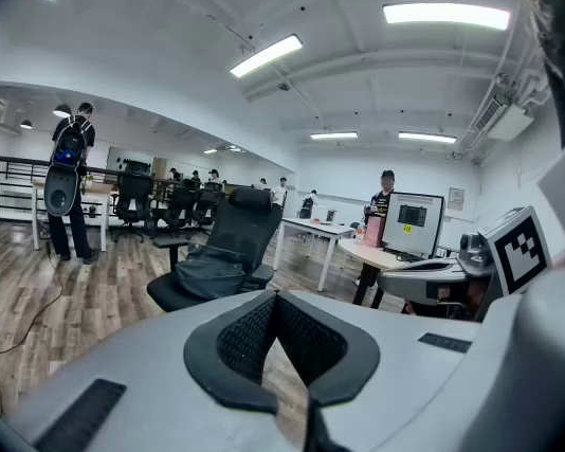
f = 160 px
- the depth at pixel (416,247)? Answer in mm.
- around 996 millimeters
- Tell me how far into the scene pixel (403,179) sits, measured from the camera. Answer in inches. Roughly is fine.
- around 148 inches
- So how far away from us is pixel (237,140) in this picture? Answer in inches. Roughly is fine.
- around 139 inches
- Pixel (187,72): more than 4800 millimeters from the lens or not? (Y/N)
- N
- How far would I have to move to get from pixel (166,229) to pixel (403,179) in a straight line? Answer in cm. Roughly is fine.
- around 583 centimeters
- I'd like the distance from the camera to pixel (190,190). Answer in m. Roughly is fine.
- around 2.11 meters
